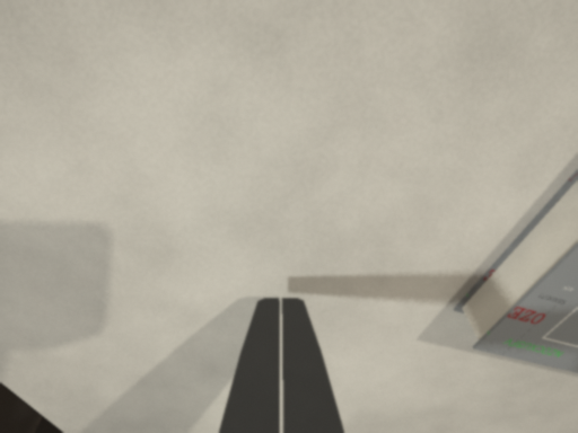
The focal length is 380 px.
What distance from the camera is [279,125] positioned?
0.289ft

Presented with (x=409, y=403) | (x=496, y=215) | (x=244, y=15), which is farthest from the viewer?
(x=409, y=403)

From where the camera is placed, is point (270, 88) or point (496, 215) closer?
point (270, 88)

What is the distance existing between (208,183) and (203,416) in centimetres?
11.4

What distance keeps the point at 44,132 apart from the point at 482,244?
11.9cm

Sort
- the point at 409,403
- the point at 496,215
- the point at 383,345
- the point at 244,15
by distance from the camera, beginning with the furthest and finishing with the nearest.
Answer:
the point at 409,403 → the point at 383,345 → the point at 496,215 → the point at 244,15

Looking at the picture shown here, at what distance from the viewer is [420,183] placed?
9.8 cm

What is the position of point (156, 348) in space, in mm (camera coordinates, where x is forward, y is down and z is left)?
(133, 47, 47)

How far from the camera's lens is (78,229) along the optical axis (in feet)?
0.338

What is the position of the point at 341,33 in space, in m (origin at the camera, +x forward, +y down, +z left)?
(0.077, -0.038, -0.011)

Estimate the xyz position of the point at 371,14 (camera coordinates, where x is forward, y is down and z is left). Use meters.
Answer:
(0.076, -0.040, -0.017)

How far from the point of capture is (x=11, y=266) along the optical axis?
110 mm

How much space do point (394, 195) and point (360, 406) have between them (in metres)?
0.104

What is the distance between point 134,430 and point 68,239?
106mm

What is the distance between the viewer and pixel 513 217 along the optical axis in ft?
0.346

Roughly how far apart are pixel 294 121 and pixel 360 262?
0.159 feet

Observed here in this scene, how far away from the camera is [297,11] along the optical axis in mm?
75

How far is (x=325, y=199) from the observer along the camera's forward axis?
100 mm

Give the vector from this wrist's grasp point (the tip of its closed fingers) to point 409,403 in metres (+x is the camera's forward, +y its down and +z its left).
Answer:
(0.049, 0.053, -0.053)

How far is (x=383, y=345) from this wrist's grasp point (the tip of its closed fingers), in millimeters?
49

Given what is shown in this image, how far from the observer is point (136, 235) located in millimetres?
105

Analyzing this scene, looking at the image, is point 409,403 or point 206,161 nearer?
point 206,161

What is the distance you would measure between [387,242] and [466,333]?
5.4 centimetres

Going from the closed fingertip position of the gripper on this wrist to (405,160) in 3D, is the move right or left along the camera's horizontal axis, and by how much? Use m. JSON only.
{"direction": "right", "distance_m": 0.032}

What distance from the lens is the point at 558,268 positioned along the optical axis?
95 mm

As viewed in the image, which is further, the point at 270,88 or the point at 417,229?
the point at 417,229

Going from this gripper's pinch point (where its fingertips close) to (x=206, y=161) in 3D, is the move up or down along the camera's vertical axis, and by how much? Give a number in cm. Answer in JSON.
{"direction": "up", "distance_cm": 3.9}
